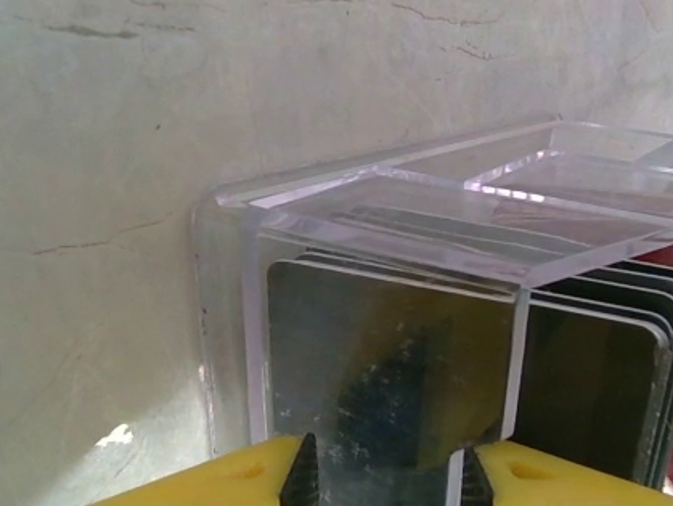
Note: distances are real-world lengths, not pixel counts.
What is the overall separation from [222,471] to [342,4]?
0.071 meters

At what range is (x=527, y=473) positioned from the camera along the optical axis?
7.7cm

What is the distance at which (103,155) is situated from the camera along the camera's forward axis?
83 mm

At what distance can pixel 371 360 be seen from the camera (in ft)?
0.300

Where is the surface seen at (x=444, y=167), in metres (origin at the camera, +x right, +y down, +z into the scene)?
(0.020, -0.016, 0.118)

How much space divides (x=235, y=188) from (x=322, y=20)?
29 millimetres

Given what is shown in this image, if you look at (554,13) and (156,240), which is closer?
(156,240)

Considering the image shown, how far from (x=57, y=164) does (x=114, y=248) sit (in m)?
0.014

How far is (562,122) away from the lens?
14.9 centimetres

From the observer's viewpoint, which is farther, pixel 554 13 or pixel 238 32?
pixel 554 13

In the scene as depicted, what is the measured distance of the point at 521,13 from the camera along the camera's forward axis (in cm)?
12.7

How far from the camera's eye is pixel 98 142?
0.082 meters

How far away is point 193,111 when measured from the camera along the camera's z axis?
0.291ft

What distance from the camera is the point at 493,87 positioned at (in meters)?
0.129

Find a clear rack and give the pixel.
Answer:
(407, 190)

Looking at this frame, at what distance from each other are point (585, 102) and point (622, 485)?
11.0 centimetres

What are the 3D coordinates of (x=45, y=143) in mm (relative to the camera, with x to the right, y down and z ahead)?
(-35, -13, 78)

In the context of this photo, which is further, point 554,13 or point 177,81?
point 554,13
